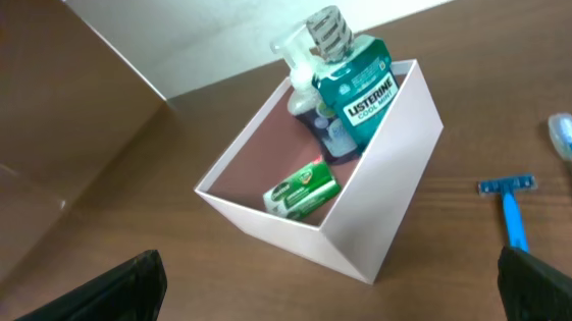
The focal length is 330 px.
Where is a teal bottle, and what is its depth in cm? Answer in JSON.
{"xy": [357, 86], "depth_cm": 30.2}
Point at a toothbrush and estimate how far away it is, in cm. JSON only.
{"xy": [567, 132], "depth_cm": 26.5}
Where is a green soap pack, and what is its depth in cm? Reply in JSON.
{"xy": [309, 188], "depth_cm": 37.1}
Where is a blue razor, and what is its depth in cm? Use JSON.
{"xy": [504, 186], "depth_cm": 27.3}
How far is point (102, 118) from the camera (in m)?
0.924
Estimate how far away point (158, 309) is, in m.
0.094
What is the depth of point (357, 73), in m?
0.297
